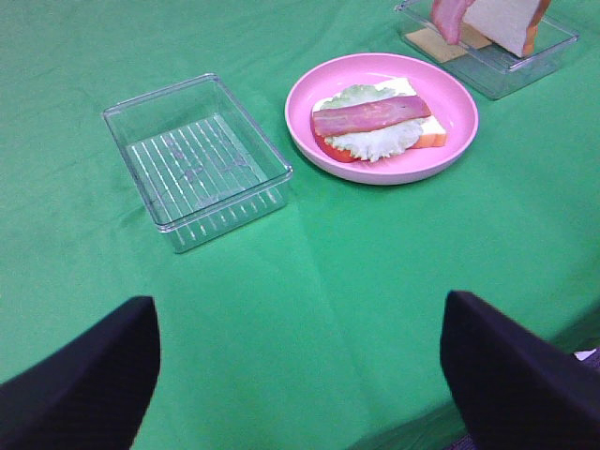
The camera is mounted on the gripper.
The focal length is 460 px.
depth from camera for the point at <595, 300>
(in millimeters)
393 mm
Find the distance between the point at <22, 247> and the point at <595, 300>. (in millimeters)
515 mm
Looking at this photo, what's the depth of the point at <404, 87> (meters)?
0.550 m
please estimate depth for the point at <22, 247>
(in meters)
0.441 m
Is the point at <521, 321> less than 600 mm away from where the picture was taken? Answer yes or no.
yes
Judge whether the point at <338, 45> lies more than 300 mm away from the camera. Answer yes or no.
yes
